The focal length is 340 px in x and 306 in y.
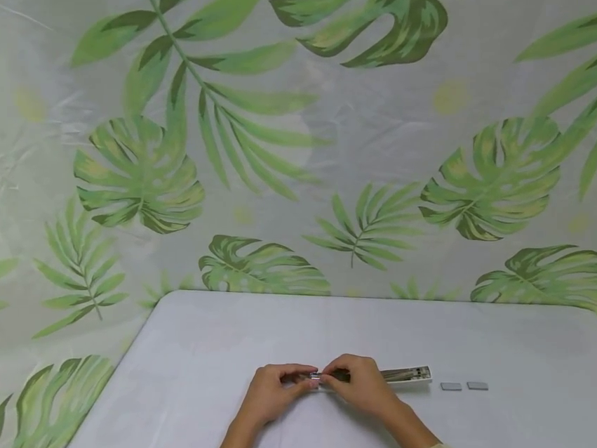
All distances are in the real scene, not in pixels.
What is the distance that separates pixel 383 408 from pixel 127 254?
1.843 feet

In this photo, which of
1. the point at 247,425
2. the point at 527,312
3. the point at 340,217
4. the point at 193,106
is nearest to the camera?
the point at 247,425

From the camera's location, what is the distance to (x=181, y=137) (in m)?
0.58

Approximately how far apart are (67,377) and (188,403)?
19.8cm

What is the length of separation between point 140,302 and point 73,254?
0.756 ft

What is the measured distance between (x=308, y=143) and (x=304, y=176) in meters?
0.07

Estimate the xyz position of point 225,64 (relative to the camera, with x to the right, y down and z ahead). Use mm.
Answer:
(-106, -257, 513)

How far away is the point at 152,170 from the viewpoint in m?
0.61

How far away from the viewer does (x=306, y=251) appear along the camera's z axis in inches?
27.28

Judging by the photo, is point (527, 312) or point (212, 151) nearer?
point (212, 151)

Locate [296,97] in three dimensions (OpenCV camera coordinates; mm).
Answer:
(-3, -204, 507)

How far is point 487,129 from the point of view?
0.53 metres

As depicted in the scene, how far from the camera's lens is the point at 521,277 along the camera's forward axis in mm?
699

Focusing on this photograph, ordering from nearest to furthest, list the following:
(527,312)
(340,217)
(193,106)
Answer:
(193,106) < (340,217) < (527,312)

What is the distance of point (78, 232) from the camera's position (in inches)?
22.28

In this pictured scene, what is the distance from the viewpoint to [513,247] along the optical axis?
64.3cm

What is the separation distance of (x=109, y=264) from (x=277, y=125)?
1.346 feet

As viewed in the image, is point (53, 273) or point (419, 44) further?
point (53, 273)

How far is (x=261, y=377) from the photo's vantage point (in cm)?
55.6

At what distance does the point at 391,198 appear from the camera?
595mm

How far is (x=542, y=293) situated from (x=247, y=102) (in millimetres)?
749

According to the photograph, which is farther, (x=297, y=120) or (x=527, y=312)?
(x=527, y=312)

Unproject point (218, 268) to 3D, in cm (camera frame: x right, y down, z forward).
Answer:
(-18.1, 11.2, 77.5)
